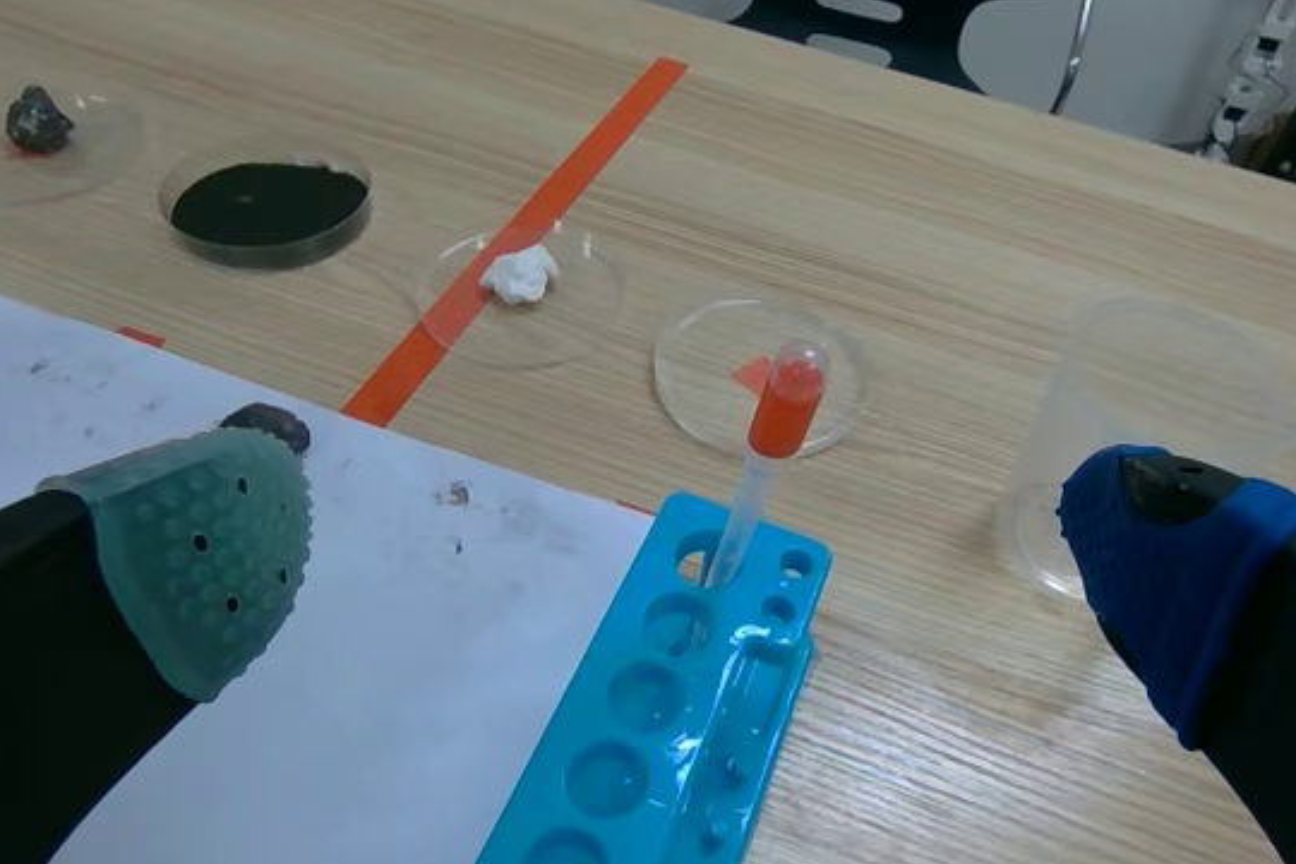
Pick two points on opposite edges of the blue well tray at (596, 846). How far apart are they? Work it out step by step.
True size ≈ 6.6 cm
Edge pixels: (534, 750), (742, 860)
Size in the image = √((742 − 534)² + (860 − 750)²) = 235 px
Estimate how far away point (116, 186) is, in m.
0.42
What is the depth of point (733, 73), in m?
0.56
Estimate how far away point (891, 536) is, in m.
0.36
